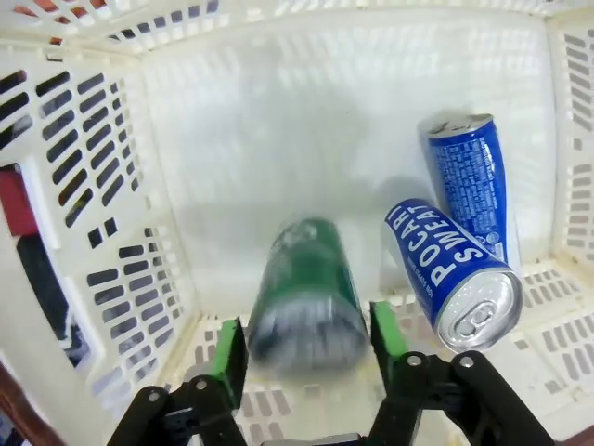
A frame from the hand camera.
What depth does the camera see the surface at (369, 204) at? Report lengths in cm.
around 26.6 centimeters
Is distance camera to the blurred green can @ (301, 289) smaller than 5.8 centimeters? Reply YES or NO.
NO
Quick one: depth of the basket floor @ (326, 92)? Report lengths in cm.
around 23.7 centimeters
